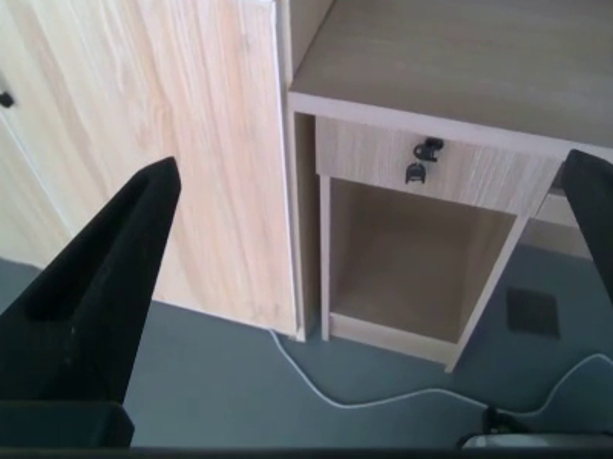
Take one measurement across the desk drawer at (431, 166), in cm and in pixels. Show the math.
Physical size ≈ 27.5 cm
Edges: (317, 144), (548, 189)
Size in the image = √((548 − 317)² + (189 − 144)²) = 235 px
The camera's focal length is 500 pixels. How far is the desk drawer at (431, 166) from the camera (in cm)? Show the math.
Depth = focal length × physical size / size in the image = 500 × 27.5 / 235 = 58.5 cm
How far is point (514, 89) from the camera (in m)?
0.560
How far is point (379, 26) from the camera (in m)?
0.635
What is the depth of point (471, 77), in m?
0.573
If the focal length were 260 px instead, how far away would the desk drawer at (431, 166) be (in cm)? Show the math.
Depth = focal length × physical size / size in the image = 260 × 27.5 / 235 = 30.4 cm
